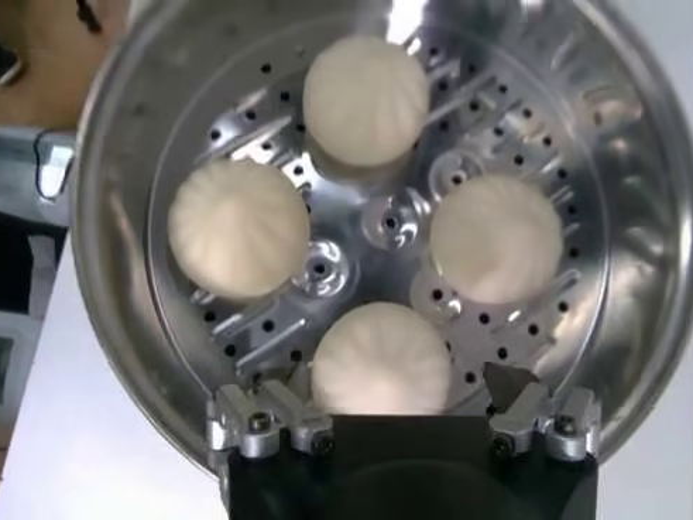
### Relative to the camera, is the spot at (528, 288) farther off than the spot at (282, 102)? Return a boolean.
false

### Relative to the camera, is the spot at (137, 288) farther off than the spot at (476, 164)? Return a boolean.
false

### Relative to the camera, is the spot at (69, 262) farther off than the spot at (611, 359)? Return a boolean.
true

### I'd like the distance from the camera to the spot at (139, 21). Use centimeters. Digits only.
22.1

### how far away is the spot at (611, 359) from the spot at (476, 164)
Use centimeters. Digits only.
14.1

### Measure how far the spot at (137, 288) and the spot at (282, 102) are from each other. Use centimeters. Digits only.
14.1

